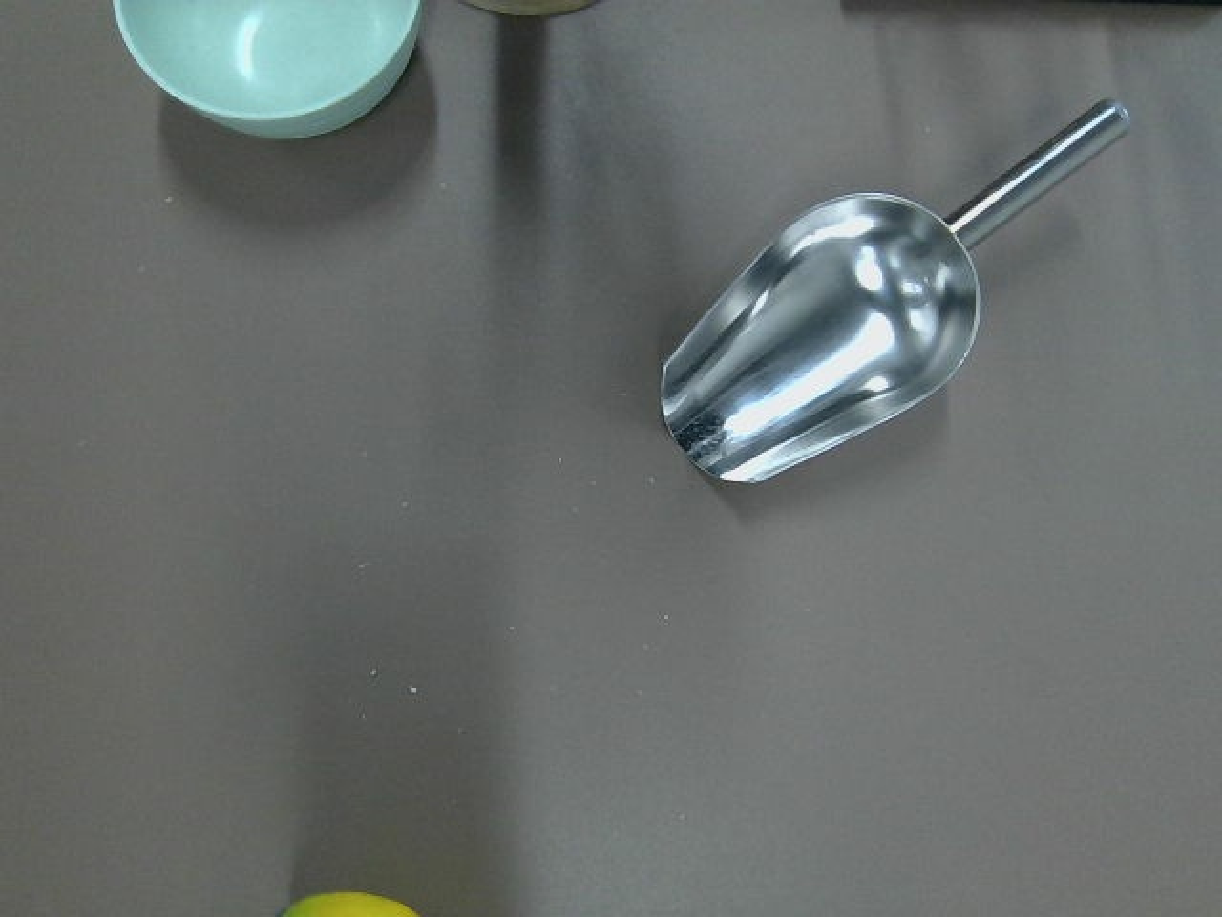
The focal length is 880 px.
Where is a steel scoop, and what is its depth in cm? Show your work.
Pixel: (820, 335)
Opposite edges: (858, 193), (950, 378)
Span in pixels = √((950 − 858)² + (378 − 193)²) = 207 px
Physical span ≈ 9.2 cm
Depth = focal length × physical span / span in pixels = 880 × 9.2 / 207 = 39.1 cm
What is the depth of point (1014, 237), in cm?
43.3
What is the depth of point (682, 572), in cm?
40.6
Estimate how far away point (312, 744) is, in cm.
39.1
